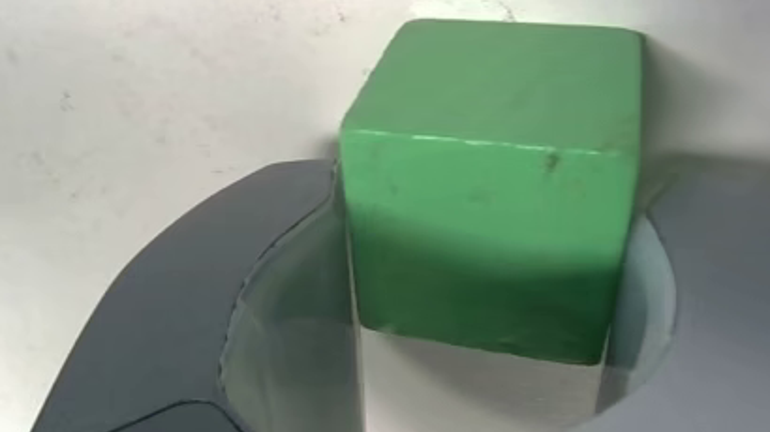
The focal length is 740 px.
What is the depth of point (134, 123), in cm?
16.6
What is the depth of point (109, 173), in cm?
17.9
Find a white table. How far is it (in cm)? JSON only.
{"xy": [29, 27], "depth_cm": 15.9}
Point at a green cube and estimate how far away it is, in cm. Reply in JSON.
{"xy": [496, 186], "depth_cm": 9.7}
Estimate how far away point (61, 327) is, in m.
0.228
